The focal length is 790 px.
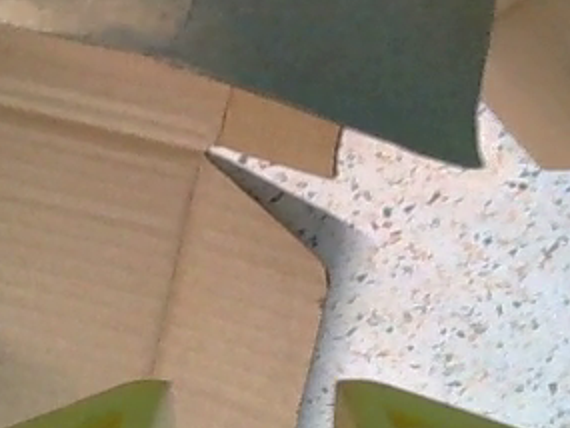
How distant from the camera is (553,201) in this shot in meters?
0.252

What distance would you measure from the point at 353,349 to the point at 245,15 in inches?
7.26

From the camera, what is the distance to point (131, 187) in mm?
246

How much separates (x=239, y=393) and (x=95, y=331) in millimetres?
50

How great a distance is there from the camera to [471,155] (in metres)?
0.108

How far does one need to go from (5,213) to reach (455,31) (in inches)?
7.13

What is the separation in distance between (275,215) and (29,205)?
0.078 m

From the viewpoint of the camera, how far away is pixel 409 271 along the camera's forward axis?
0.833 ft

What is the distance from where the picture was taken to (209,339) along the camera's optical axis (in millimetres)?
254

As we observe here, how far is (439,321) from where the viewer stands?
0.257 metres

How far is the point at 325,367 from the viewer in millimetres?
257

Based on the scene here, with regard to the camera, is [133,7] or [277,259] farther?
[277,259]

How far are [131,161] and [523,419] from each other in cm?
15.0

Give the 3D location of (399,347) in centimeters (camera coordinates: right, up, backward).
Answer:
(3.6, -4.2, -25.7)

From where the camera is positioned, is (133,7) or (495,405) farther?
(495,405)

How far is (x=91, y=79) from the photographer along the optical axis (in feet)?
0.788

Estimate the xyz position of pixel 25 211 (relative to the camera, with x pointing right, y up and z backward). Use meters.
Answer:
(-0.083, 0.001, -0.245)

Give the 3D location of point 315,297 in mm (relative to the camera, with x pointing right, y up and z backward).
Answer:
(9, -26, -254)

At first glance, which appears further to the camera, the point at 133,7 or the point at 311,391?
the point at 311,391

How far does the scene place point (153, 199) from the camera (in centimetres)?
24.7

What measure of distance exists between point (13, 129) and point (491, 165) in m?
0.151
